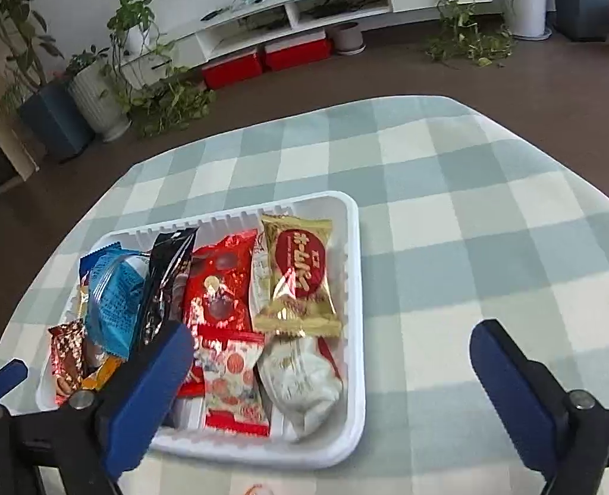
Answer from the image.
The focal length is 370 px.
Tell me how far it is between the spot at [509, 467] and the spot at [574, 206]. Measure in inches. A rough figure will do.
Estimated: 8 inches.
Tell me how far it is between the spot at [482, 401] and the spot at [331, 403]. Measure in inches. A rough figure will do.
Estimated: 3 inches.
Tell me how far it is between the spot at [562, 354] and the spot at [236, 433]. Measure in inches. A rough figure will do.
Estimated: 8 inches.
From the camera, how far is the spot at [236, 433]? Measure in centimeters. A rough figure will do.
Estimated at 20 centimeters.
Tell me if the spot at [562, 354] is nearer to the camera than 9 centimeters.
No
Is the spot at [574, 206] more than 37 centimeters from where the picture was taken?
No
